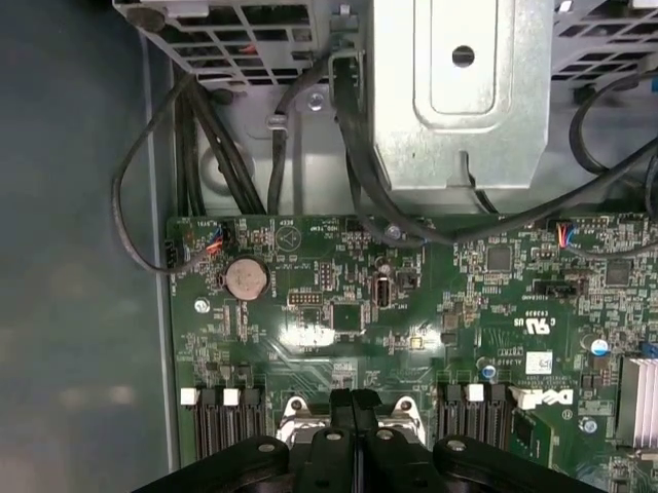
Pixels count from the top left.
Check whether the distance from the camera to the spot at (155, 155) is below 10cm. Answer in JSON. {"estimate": false}
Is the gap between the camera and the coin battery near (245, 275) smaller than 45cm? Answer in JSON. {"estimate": true}
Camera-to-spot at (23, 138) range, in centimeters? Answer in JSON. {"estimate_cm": 11.4}
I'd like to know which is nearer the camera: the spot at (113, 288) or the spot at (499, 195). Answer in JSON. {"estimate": "spot at (113, 288)"}
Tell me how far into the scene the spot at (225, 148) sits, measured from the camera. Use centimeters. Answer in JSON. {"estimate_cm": 20.1}
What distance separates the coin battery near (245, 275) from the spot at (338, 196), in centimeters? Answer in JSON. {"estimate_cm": 6.2}
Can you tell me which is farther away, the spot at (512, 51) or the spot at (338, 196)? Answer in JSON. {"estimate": "spot at (338, 196)"}
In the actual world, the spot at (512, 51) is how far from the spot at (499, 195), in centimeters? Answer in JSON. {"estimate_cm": 10.6}
